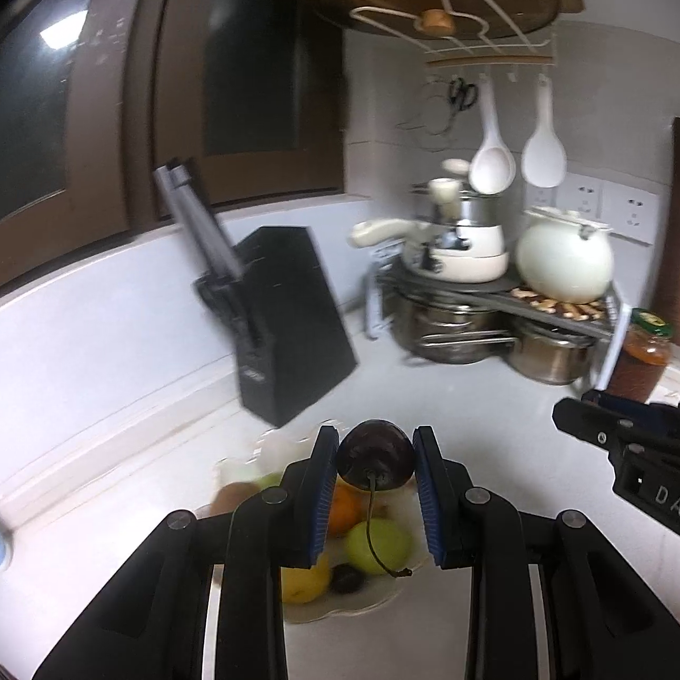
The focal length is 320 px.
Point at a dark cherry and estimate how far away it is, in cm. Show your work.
Location: (377, 448)
Opposite edges: (375, 419), (375, 478)
Span in the image = 478 - 419 = 59 px
Physical span ≈ 2.1 cm
Distance = focal length × physical span / span in the image = 320 × 2.1 / 59 = 11.4 cm
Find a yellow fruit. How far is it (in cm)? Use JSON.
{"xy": [301, 586], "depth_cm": 17.8}
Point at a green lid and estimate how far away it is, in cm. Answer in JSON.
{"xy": [649, 322], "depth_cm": 33.4}
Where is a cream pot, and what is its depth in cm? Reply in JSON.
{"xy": [564, 253], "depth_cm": 37.2}
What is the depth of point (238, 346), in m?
0.376
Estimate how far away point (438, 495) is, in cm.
7.9
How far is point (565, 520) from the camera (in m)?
0.061
